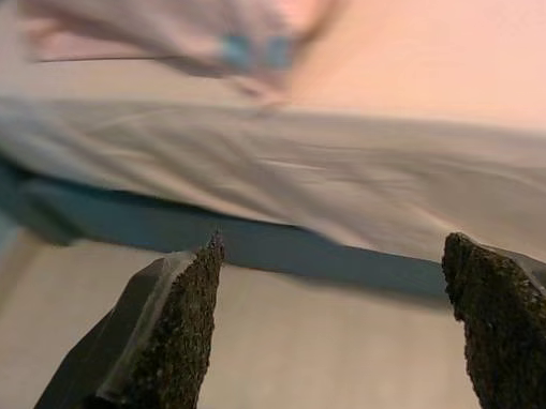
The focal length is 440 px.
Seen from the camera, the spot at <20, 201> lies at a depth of 827 mm.
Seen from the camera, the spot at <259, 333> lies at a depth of 789 mm.
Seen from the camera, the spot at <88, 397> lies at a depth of 58 mm.
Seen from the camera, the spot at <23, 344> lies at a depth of 850 mm.
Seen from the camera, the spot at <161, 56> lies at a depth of 505 mm.
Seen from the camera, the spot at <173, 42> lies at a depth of 482 mm.
